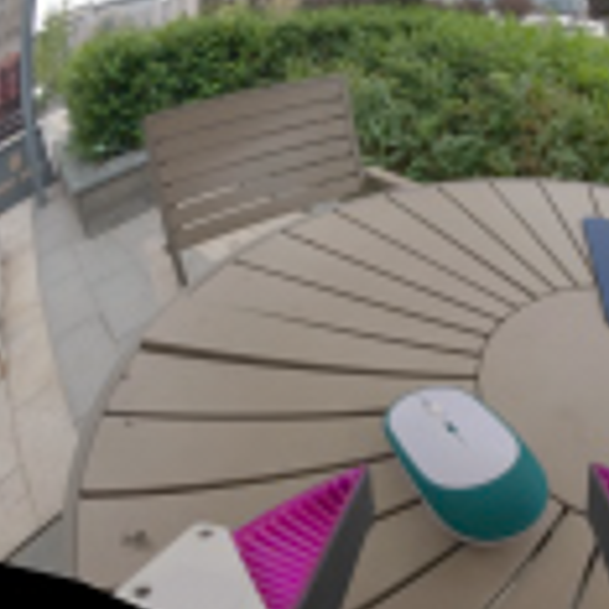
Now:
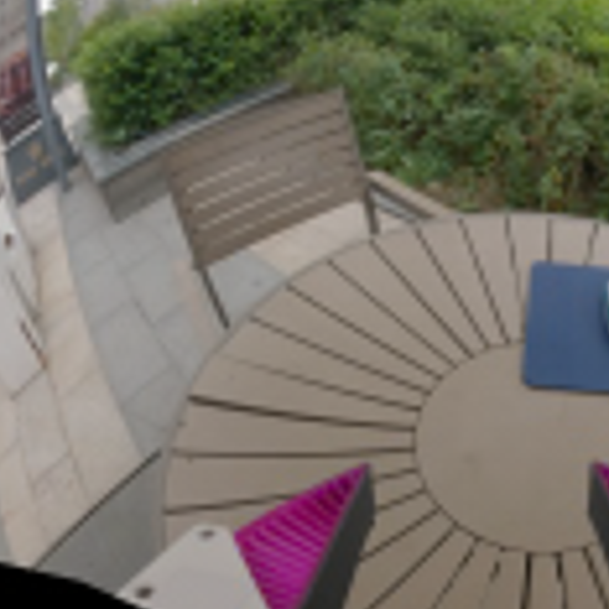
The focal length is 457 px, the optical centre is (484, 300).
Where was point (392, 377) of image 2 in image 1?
[436, 320]
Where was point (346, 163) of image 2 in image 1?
[342, 154]
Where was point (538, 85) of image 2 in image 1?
[530, 111]
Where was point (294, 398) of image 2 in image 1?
[292, 342]
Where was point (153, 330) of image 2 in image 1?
[117, 346]
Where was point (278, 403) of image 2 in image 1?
[269, 348]
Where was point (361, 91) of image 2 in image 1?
hidden
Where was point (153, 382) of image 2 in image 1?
hidden
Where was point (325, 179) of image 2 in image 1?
[319, 168]
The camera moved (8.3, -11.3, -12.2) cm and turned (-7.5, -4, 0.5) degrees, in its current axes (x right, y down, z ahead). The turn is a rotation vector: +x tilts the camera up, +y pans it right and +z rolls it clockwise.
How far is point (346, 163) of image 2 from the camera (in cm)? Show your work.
Match in image 1: (342, 154)
Lens distortion: too large to triangulate
Depth by eye ≈ 103.5 cm
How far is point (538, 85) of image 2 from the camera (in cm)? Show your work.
Match in image 1: (530, 111)
Lens distortion: too large to triangulate
Depth by eye ≈ 184.7 cm
